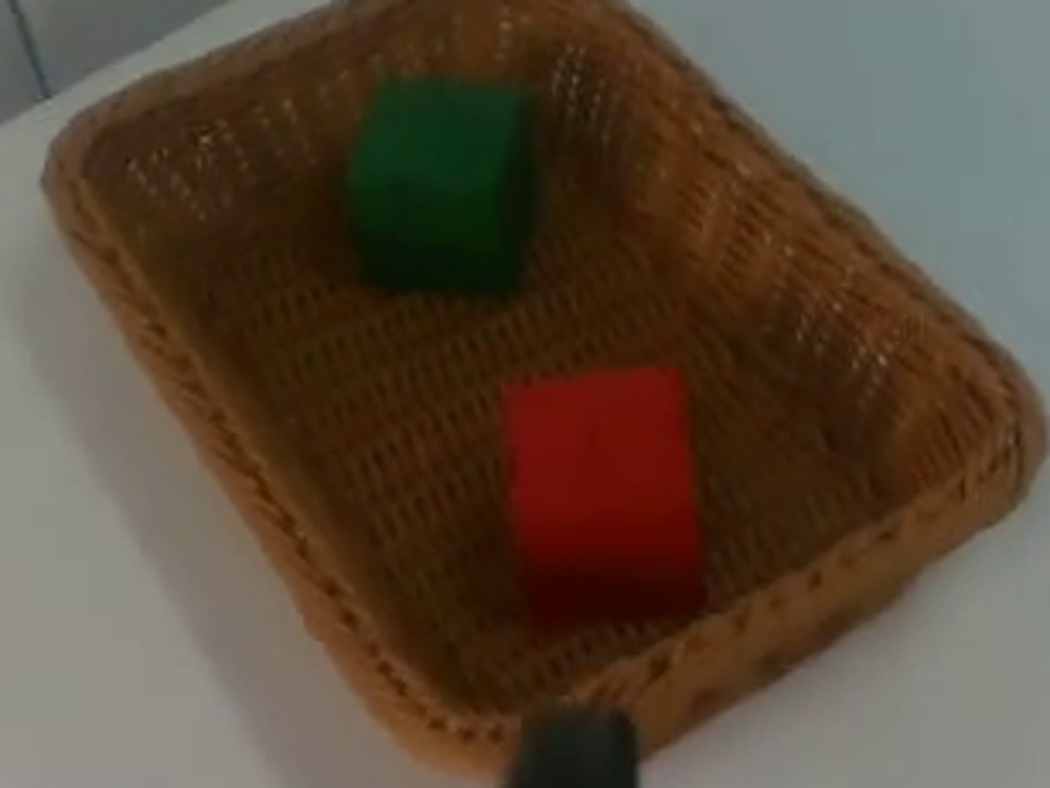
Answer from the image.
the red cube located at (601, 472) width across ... 4.7 centimeters
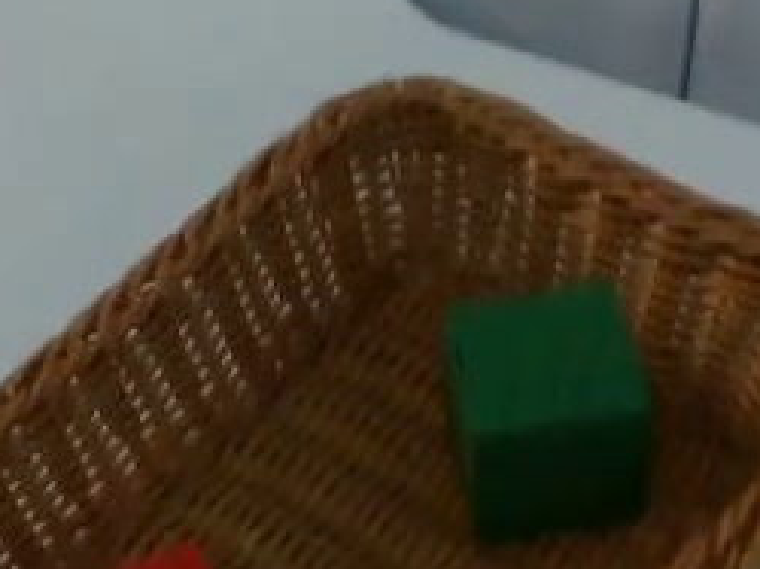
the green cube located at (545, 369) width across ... 5.1 centimeters
